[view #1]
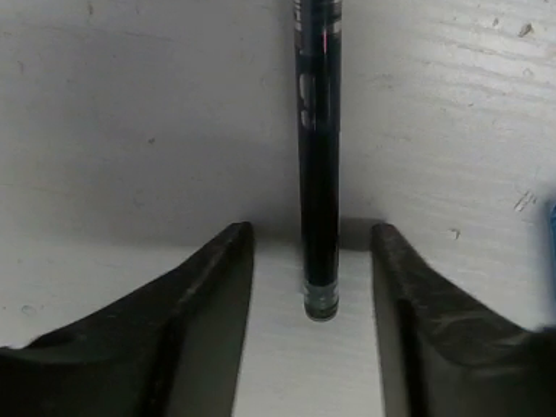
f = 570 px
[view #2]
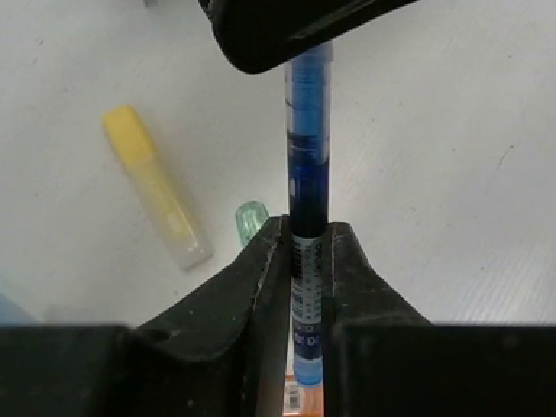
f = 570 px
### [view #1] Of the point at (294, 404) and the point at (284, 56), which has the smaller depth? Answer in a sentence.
Of the point at (294, 404) and the point at (284, 56), the one in front from the camera's view is the point at (284, 56).

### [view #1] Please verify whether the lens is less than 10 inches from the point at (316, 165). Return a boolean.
True

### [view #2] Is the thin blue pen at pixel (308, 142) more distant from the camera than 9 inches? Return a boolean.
False

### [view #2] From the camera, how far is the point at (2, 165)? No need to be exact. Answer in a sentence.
The range from the camera to the point at (2, 165) is 16 inches.

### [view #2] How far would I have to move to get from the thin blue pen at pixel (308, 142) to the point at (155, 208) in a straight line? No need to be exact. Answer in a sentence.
The distance of the thin blue pen at pixel (308, 142) from the point at (155, 208) is about 10 inches.

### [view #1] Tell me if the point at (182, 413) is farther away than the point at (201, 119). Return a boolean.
False

